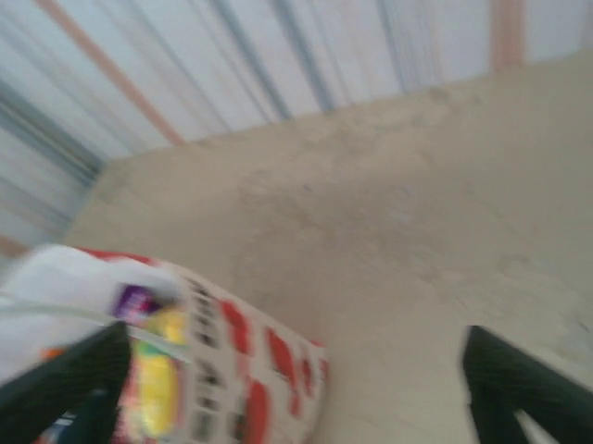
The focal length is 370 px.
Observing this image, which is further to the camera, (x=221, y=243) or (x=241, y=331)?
(x=221, y=243)

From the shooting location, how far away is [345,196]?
1.670 ft

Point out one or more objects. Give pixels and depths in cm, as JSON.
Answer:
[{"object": "bag", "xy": [223, 371], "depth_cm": 20.1}]

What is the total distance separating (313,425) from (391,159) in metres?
0.345

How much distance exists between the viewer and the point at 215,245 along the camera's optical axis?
1.873 feet

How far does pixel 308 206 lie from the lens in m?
0.530

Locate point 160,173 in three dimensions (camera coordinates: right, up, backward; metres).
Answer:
(-0.279, 0.097, -0.760)

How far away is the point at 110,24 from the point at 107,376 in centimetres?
64.8

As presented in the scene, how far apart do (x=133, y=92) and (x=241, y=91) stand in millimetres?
221

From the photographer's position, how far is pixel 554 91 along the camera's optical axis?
0.452 metres

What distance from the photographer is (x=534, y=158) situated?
1.366 ft

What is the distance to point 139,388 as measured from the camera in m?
0.255

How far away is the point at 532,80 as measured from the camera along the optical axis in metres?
0.476

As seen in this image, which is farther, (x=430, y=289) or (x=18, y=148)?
(x=18, y=148)

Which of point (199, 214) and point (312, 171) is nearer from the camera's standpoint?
point (312, 171)

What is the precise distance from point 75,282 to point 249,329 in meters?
0.156

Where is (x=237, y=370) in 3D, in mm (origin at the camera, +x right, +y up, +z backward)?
(-34, -89, -215)

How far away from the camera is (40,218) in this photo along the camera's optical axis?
81.6 centimetres
